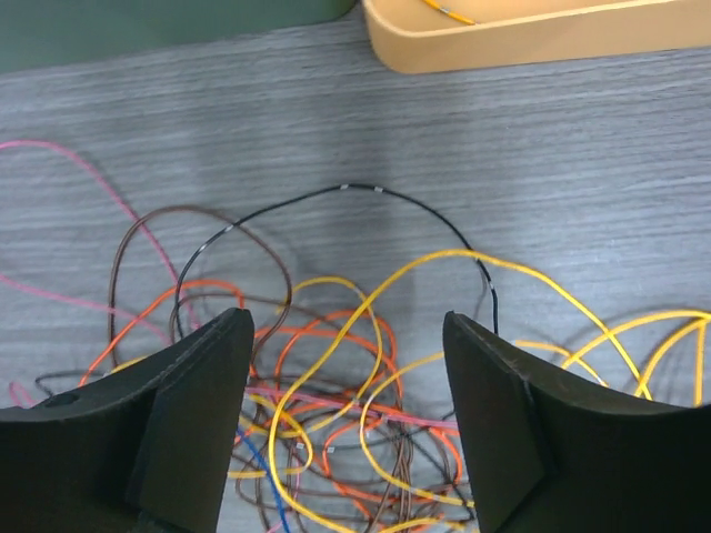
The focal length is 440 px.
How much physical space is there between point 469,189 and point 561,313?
6.5 centimetres

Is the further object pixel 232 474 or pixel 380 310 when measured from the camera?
pixel 232 474

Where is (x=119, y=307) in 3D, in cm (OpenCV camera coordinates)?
(-10.6, 1.7, 19.4)

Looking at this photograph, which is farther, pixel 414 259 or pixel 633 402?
pixel 414 259

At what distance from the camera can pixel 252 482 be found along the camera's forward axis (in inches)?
8.29

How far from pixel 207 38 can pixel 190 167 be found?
0.160 ft

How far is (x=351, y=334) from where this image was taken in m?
0.187

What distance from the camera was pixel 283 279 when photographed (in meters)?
0.186

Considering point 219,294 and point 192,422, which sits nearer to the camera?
point 192,422

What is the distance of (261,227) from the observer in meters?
0.181

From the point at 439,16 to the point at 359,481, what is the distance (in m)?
0.200

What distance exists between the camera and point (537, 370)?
9.0 cm

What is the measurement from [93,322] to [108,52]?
0.376 ft

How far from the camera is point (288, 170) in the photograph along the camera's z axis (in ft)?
0.573

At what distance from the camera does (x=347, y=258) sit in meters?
0.181

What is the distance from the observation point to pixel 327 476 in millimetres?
204

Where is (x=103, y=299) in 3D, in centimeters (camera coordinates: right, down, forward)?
(-11.3, 1.4, 19.4)
